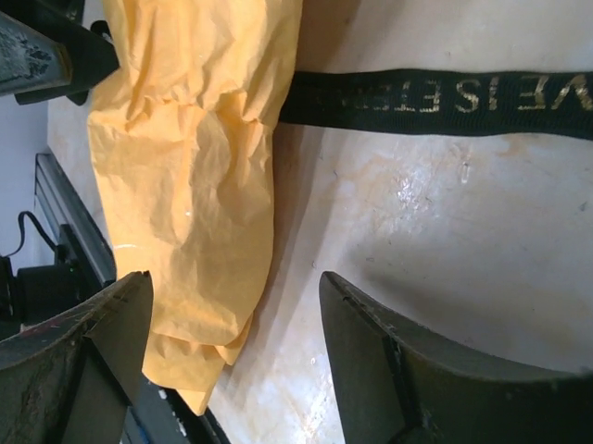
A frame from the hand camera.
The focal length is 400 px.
1. Would the paper seen at <184, 108> be left of centre in a horizontally flipped copy of this image? Return JSON.
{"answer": "no"}
2. I want a half-size crop that excludes the part of the paper seen at <184, 108>. Which half do I discard, right or left? Return JSON.
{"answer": "left"}
